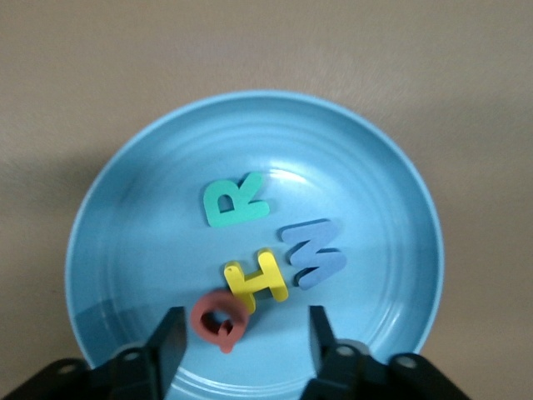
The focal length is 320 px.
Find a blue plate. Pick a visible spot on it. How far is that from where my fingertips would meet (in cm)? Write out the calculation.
Where the fingertips would meet: pixel (247, 318), depth ≈ 16.4 cm
Blue plate: pixel (151, 217), depth ≈ 17.3 cm
Ahead = object depth - fingertip depth = 17.3 - 16.4 = 0.9 cm
Right of the fingertips ≈ -5.2 cm
Down from the fingertips ≈ -5.1 cm
Total distance = √(ahead² + right² + down²) = √(0.9² + (-5.2)² + (-5.1)²) = 7.3 cm
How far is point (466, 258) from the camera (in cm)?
20.6
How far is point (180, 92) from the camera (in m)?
0.173
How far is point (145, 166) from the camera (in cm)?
16.2
